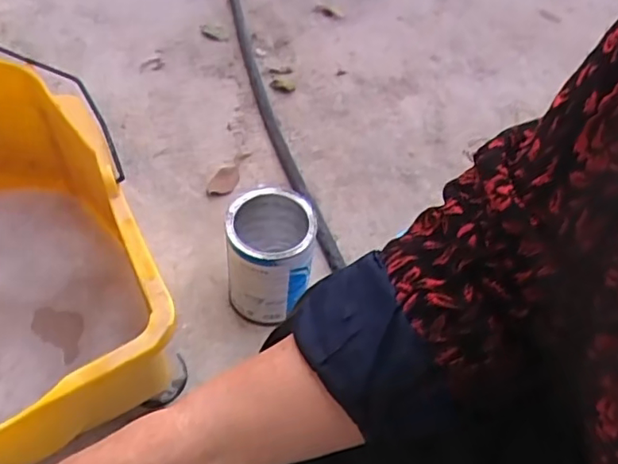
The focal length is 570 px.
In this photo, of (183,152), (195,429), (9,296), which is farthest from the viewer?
(183,152)

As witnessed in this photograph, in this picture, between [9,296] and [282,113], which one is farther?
[282,113]

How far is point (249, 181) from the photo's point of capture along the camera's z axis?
1113mm

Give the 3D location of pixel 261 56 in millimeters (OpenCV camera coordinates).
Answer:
(-114, -425, 1385)

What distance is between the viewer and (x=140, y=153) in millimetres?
1123

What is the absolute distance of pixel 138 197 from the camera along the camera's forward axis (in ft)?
3.438

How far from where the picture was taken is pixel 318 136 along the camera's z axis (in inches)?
47.57

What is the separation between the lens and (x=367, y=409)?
1.001 ft

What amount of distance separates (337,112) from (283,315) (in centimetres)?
56.0

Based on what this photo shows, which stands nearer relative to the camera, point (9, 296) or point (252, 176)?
point (9, 296)

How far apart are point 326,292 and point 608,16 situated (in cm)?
158.3

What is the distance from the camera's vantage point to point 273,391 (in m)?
0.308

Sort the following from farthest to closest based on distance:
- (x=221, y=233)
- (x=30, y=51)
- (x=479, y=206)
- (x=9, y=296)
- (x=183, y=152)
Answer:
(x=30, y=51), (x=183, y=152), (x=221, y=233), (x=9, y=296), (x=479, y=206)

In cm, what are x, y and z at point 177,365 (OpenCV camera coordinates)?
(-18.0, 18.3, 78.4)

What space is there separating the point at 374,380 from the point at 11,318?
0.606 m

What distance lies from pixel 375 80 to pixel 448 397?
44.27 inches

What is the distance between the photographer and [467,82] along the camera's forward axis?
1.373 meters

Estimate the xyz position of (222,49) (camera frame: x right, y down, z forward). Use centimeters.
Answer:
(-20.4, -42.8, 134.7)

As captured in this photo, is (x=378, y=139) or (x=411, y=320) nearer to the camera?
(x=411, y=320)

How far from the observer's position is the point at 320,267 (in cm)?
98.3

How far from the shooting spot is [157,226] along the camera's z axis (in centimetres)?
101.0

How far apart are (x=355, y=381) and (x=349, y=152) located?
90.9cm

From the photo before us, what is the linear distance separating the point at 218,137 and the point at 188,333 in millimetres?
451
